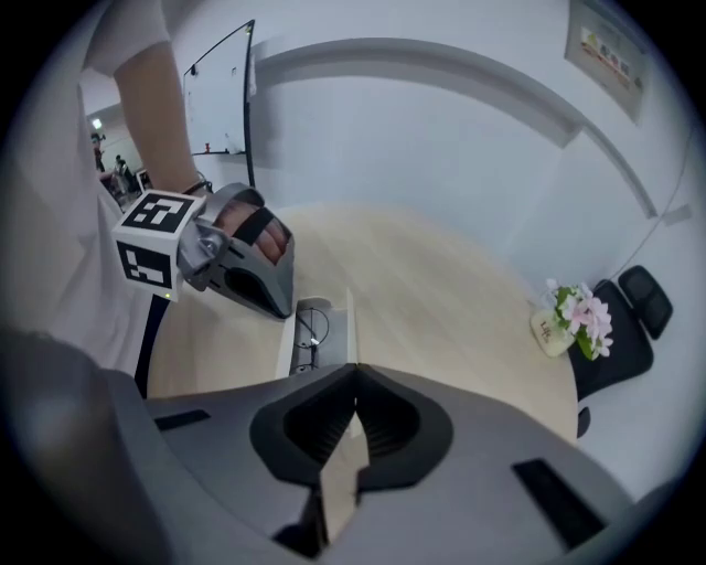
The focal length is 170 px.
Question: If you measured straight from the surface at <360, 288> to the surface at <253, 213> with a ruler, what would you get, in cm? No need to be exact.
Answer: 20 cm or so.

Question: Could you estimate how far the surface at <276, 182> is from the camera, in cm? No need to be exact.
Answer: 119 cm from the camera.

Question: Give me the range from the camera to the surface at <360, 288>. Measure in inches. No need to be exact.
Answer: 11 in, roughly.

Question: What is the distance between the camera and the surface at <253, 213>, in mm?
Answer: 149 mm or so.

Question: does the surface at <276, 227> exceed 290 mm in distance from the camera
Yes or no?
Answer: no

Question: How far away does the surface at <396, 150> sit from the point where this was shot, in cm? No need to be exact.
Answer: Somewhere near 73 cm.

